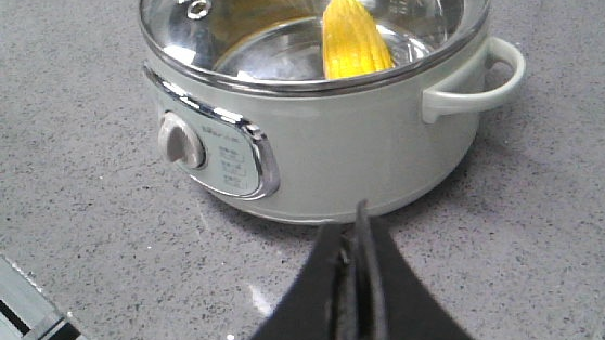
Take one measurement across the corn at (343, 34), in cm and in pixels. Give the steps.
Real size ≈ 4.2 cm
Endpoints: (323, 39), (376, 28)
Apparent size = sqrt((376 - 323)^2 + (39 - 28)^2) = 54 px
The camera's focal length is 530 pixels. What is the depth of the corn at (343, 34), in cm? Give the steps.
Depth = focal length * real size / apparent size = 530 * 4.2 / 54 = 41.2 cm
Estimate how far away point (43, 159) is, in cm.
45.1
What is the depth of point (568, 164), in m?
0.420
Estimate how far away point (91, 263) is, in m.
0.372
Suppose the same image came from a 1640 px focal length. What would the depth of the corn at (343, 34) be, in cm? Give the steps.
Depth = focal length * real size / apparent size = 1640 * 4.2 / 54 = 127.6 cm
